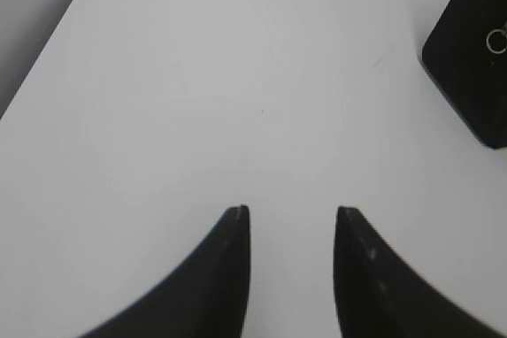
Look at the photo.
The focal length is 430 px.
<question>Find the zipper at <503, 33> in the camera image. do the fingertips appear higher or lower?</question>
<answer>The fingertips are lower in the camera image.</answer>
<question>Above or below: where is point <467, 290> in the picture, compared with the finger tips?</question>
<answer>Point <467, 290> appears below the finger tips in the picture.</answer>
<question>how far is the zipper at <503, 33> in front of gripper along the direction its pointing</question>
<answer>29.4 centimetres from the fingertips.</answer>
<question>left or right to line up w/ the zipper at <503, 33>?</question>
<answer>Easy: right.</answer>
